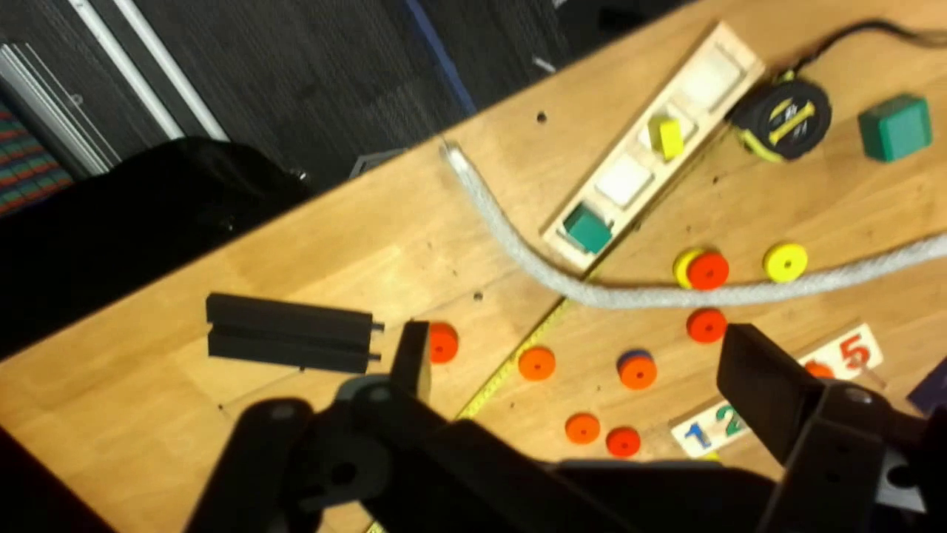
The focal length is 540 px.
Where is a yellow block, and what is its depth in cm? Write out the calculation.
Pixel: (662, 124)
Opposite edges: (662, 116), (670, 159)
Span in the image = sqrt((670 - 662)**2 + (159 - 116)**2) = 44 px
True span ~ 3.5 cm
Depth = focal length * true span / span in the image = 540 * 3.5 / 44 = 43.0 cm
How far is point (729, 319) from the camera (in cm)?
53.5
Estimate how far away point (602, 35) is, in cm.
124.1
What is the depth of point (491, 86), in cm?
128.1
